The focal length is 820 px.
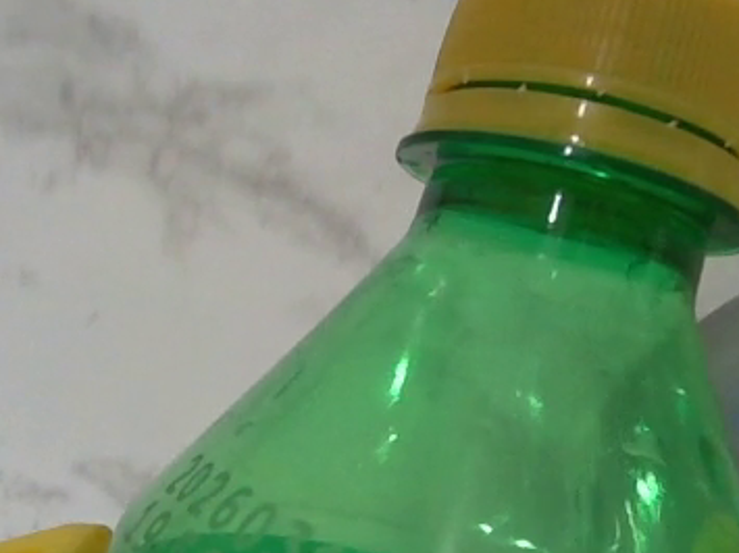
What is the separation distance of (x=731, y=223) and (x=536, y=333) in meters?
0.03

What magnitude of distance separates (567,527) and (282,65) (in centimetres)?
29.6

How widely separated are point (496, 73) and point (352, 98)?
26.3cm

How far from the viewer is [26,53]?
0.31 metres

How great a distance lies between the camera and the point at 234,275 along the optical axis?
0.30m

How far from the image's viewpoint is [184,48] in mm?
326

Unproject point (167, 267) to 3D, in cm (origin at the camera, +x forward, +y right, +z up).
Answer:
(29.5, -7.2, 0.3)

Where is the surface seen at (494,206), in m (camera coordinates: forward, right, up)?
(0.081, 0.012, 0.007)

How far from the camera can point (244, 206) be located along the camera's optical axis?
31.0 centimetres

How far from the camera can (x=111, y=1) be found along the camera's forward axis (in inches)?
12.81

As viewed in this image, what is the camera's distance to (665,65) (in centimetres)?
7.7

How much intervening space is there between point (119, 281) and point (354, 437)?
235mm

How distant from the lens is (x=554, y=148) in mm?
77

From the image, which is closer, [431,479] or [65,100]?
[431,479]

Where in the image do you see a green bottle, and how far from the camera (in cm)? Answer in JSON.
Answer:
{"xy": [506, 533], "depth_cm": 6.3}

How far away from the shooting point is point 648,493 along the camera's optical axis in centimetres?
6.7

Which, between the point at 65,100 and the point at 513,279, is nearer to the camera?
the point at 513,279
